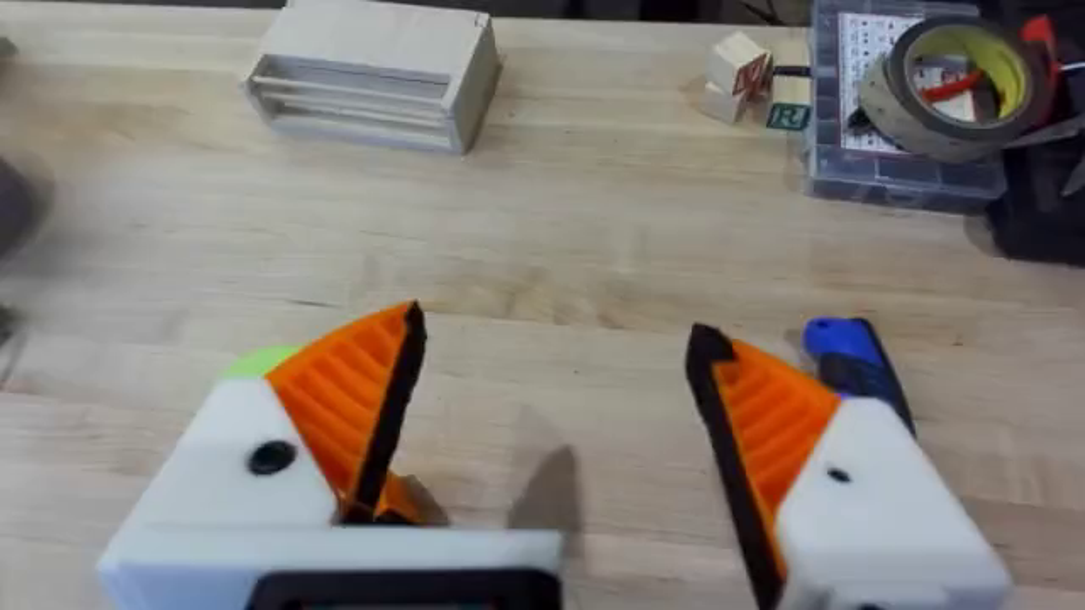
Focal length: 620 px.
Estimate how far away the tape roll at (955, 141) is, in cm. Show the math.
Real size ≈ 11.2 cm
Edge pixels: (898, 145), (1012, 36)
Size in pixels = sqrt((1012 - 898)^2 + (145 - 36)^2) = 158 px
Depth = focal length * real size / size in pixels = 620 * 11.2 / 158 = 43.9 cm
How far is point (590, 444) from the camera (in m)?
0.401
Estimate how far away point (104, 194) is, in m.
0.523
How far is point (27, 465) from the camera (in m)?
0.419
